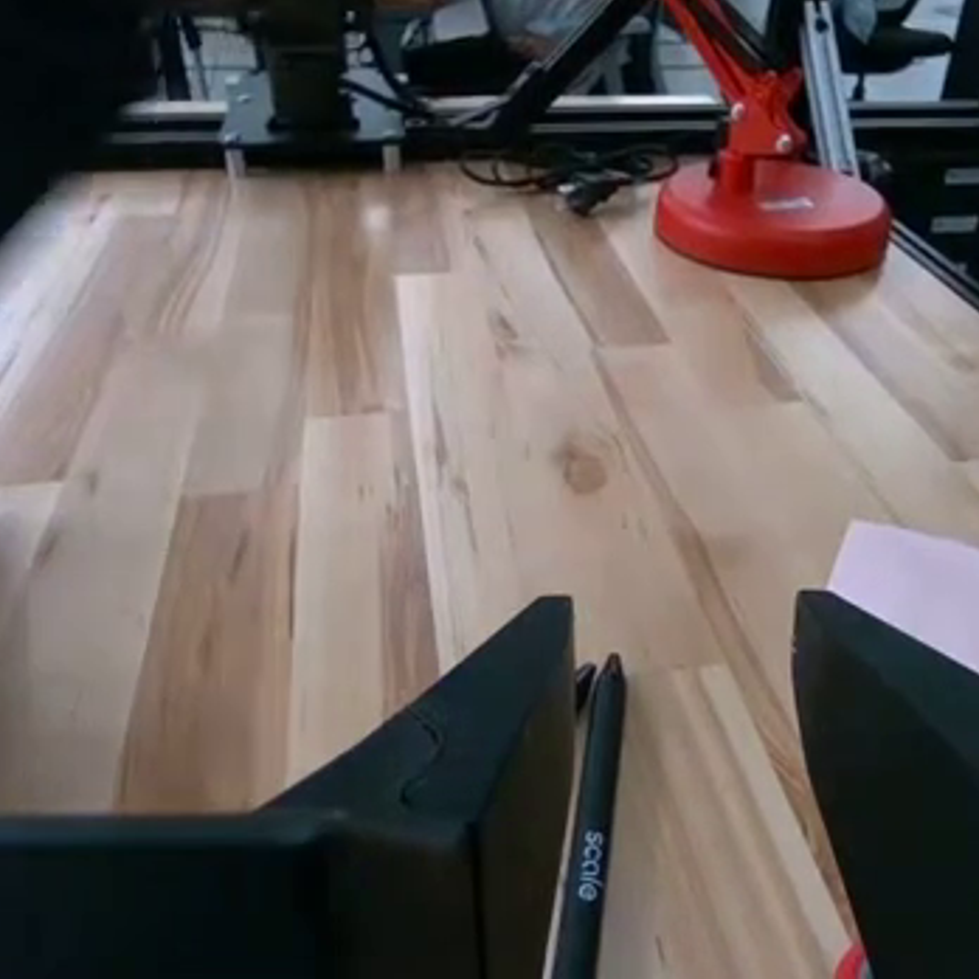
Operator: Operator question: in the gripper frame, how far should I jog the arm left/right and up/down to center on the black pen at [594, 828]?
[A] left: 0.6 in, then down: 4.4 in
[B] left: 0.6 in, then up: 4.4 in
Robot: [A] left: 0.6 in, then down: 4.4 in
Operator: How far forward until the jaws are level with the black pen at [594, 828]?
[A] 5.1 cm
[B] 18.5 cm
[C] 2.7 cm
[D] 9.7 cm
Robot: [D] 9.7 cm
